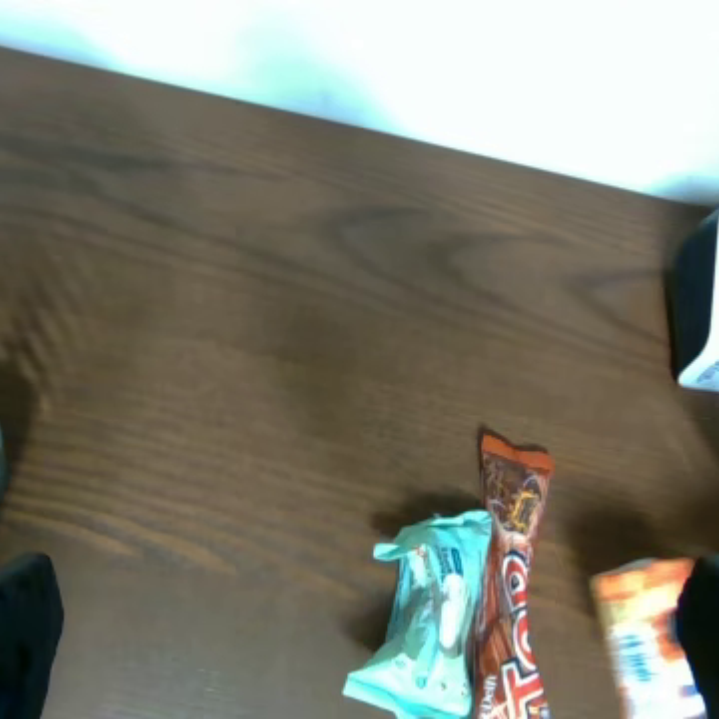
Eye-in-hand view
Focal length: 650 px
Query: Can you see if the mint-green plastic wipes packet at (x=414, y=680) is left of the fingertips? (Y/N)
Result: N.
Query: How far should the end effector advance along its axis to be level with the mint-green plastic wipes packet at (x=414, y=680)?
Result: 0.166 meters.
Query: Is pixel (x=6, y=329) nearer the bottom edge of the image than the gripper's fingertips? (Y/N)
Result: N.
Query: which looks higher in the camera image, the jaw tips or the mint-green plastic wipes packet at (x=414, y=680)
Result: The jaw tips.
